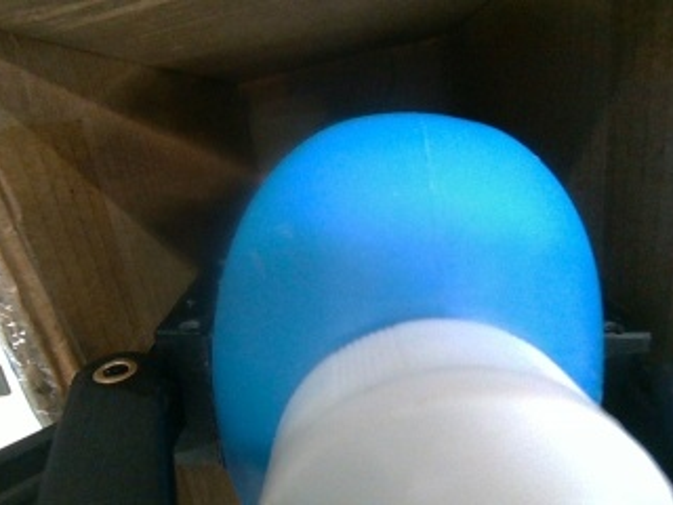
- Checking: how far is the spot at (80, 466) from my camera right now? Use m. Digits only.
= 0.061
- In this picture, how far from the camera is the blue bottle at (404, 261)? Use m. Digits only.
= 0.074
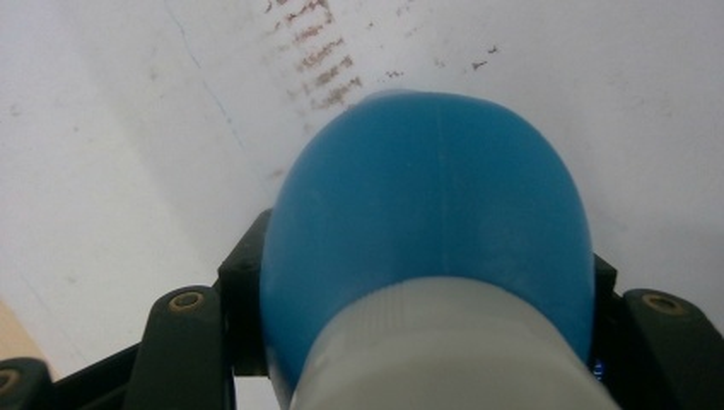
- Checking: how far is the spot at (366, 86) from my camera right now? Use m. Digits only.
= 0.197
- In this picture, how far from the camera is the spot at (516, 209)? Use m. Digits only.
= 0.073
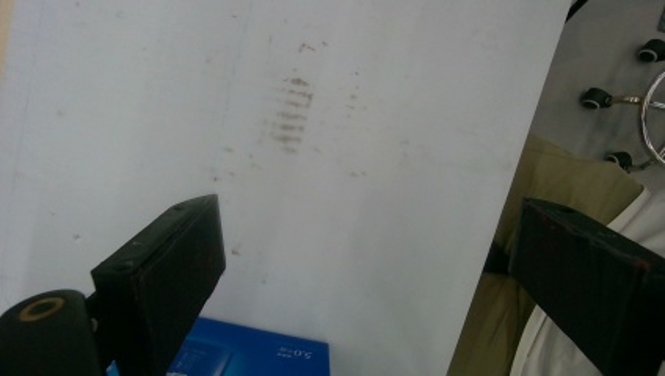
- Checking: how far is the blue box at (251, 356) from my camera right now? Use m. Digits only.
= 0.320
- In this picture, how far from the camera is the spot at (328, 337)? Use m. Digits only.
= 0.358
